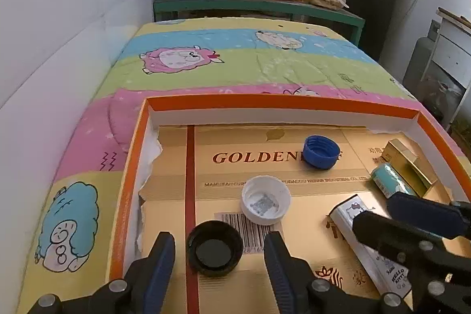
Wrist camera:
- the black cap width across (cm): 3
